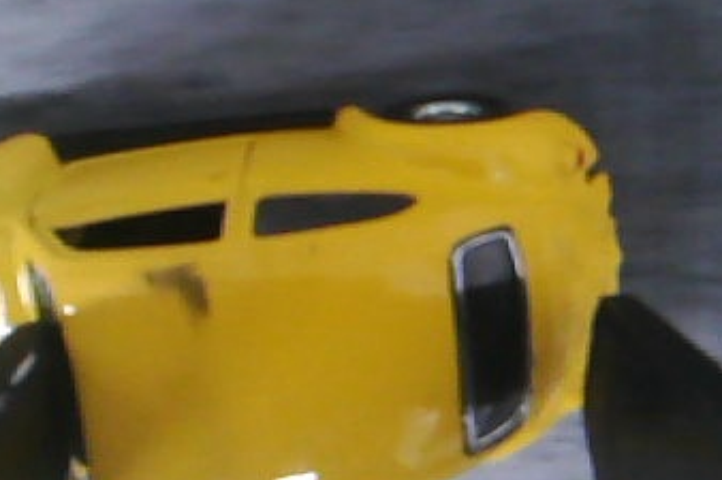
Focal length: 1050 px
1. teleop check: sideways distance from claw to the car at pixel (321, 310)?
left by 3 mm
